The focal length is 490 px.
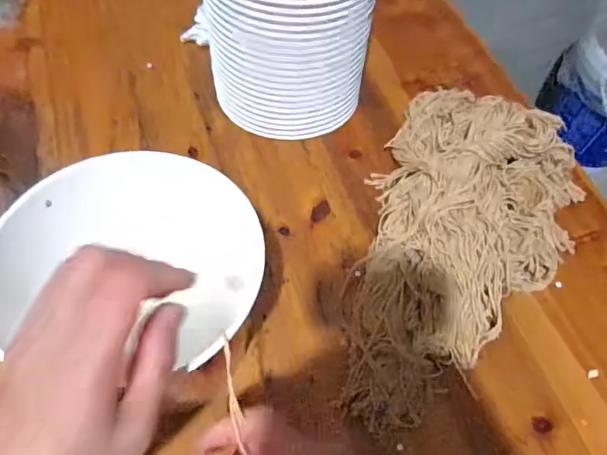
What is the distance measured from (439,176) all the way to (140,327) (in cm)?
31.8

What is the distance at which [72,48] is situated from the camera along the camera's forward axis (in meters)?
0.615

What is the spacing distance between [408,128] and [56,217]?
1.149 feet

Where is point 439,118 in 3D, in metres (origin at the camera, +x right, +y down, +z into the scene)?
(0.138, -0.110, 0.493)

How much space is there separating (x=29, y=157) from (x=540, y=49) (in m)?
1.301

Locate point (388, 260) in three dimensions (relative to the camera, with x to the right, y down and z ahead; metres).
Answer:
(0.074, 0.029, 0.423)

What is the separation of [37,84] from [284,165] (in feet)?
1.004

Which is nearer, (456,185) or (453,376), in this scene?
(453,376)

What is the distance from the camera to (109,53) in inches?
23.95

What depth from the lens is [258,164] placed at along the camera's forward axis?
0.522 meters

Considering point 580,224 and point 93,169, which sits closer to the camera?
point 93,169

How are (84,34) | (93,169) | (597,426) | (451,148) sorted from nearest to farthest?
1. (93,169)
2. (597,426)
3. (451,148)
4. (84,34)

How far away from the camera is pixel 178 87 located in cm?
58.3

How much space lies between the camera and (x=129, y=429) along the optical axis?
218 millimetres

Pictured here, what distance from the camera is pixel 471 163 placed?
45.7cm

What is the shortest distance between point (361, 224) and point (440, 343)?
0.456ft

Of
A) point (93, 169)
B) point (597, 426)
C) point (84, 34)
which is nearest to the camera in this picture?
point (93, 169)

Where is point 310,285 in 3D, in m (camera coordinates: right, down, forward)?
(0.007, 0.053, 0.446)

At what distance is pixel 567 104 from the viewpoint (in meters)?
1.275

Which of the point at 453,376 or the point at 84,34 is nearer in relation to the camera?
the point at 453,376

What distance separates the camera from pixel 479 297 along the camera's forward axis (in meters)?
0.423

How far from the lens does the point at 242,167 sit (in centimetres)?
51.8

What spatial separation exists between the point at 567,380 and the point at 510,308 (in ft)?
0.237
